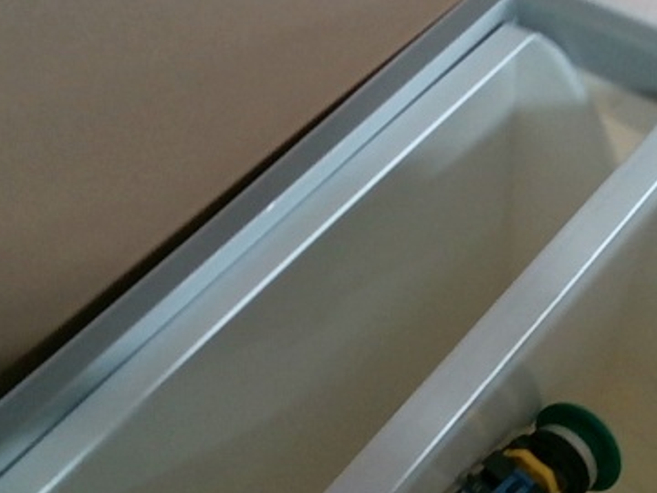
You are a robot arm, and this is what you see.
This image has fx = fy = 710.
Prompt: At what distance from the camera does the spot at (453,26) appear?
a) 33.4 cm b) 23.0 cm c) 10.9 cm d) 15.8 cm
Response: b

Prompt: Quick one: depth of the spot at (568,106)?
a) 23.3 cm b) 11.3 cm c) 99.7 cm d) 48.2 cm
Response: a

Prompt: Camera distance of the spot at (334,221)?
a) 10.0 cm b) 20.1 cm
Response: b

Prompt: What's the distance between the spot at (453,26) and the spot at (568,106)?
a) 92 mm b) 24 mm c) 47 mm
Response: c

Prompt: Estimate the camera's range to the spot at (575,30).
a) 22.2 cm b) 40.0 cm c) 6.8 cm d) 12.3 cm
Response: a

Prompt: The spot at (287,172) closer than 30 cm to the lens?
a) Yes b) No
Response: a

